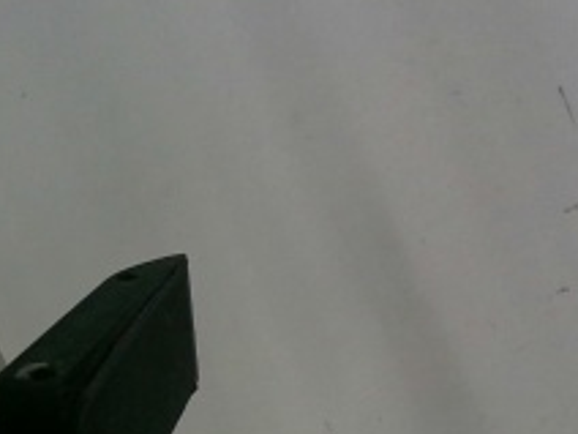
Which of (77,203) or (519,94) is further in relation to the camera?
(77,203)

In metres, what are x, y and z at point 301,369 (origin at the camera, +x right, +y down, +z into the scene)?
(0.005, 0.058, 0.224)

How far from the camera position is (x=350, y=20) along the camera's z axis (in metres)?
0.227

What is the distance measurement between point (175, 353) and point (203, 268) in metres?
0.136

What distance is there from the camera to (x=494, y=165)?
21.8 cm

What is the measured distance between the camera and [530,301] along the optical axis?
21.3cm

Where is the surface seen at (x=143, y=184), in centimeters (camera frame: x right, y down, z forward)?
(-5.4, -1.2, 23.5)

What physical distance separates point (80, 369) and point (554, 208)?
0.191 meters

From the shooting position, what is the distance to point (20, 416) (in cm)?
6.8

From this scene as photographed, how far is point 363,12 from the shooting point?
0.227 meters

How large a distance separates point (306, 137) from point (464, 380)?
11.0cm

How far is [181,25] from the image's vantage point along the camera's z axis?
0.773 ft

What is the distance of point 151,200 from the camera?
23.4 centimetres

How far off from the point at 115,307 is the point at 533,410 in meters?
0.183

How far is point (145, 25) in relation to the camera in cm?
23.7

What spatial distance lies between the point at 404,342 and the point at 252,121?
102 mm

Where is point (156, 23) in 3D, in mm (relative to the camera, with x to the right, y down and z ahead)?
(-49, -73, 237)

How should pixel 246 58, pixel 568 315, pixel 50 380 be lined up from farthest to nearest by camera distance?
pixel 246 58 > pixel 568 315 > pixel 50 380

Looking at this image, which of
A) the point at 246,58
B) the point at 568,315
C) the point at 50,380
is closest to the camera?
the point at 50,380

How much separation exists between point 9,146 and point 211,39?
87mm

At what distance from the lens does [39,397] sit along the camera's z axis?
0.219 feet
